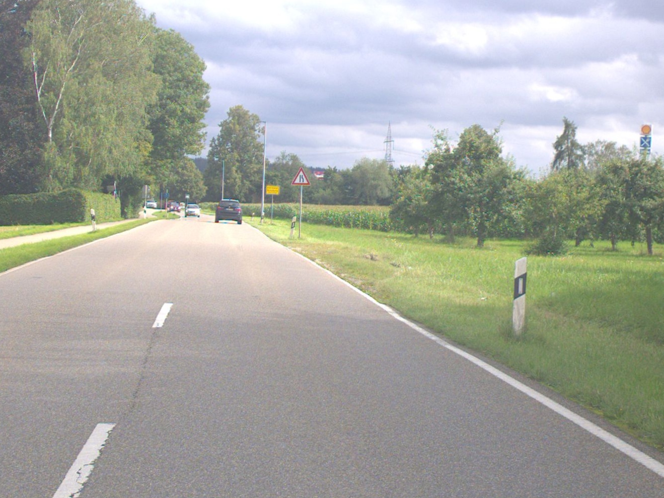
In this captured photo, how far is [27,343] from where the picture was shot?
55.7 ft

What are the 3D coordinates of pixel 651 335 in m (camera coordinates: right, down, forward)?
(3.87, 1.05, 20.97)

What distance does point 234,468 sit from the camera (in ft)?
31.7

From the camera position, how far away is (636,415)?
11967 mm

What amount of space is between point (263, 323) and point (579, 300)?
291 inches

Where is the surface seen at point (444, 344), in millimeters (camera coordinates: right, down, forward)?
(1201, 1008, 18381)

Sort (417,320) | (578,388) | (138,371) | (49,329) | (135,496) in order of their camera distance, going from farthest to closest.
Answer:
(417,320) → (49,329) → (138,371) → (578,388) → (135,496)

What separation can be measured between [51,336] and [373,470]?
863 cm

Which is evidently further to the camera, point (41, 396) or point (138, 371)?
point (138, 371)

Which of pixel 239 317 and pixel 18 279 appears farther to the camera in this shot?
pixel 18 279

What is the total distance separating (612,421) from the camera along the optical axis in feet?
39.3

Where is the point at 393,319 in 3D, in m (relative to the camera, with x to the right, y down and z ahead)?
(0.78, 0.90, 21.92)

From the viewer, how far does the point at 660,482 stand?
9.39 meters

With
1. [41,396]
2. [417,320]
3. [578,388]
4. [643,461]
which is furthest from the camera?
[417,320]

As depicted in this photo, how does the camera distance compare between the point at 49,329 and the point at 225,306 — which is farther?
the point at 225,306

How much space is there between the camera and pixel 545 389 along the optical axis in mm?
13912

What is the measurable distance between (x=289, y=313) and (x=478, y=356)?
5.53 metres

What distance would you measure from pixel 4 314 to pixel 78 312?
950 millimetres

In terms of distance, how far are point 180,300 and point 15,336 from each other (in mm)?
5736

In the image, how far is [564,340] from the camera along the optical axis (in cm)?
1935

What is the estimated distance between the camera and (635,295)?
87.2 feet

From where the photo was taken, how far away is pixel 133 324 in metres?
19.3

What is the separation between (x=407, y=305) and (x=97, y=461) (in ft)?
50.4
